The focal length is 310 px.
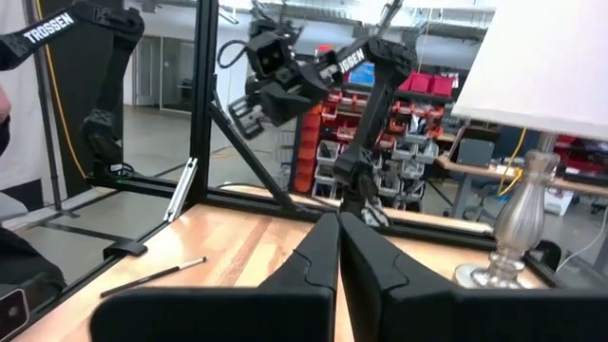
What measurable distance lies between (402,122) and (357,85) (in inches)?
16.20

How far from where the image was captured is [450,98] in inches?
82.39

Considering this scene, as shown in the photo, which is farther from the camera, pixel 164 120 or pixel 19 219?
pixel 164 120

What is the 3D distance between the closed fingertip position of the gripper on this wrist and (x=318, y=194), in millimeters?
2296

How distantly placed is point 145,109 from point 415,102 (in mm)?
4697

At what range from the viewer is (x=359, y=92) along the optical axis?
2206mm

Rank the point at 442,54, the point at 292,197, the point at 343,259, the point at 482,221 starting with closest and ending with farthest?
the point at 343,259, the point at 292,197, the point at 482,221, the point at 442,54

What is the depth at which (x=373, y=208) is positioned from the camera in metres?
0.698

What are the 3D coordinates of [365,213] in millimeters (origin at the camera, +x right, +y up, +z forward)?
(137, -93, 697)

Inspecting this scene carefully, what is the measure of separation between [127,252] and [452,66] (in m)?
4.670

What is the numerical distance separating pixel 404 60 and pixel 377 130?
0.509ft

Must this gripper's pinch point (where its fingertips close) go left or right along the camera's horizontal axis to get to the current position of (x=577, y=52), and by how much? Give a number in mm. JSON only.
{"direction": "right", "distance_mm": 275}

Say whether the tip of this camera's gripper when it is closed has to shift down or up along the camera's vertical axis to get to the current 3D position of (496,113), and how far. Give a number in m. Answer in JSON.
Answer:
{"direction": "up", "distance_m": 0.090}

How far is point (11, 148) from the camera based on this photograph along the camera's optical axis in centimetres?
200.4

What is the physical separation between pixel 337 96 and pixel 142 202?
190.4cm

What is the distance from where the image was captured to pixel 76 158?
237.0 cm

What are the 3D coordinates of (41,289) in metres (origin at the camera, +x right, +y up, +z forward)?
(-0.309, -0.137, 0.356)

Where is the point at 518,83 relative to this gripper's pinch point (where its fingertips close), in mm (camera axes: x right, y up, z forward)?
(241, 124, 249)

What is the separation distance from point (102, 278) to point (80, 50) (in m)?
2.582

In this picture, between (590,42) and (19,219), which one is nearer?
(590,42)

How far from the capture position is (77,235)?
6.704ft

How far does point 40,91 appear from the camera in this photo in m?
2.117

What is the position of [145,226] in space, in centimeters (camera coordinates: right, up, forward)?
(-119.6, -40.7, 229.1)

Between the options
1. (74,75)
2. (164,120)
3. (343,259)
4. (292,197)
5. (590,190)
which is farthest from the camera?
(164,120)

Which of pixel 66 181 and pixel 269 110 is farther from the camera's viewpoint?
pixel 66 181

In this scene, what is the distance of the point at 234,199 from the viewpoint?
0.720 m

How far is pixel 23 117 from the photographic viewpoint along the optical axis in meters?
2.056
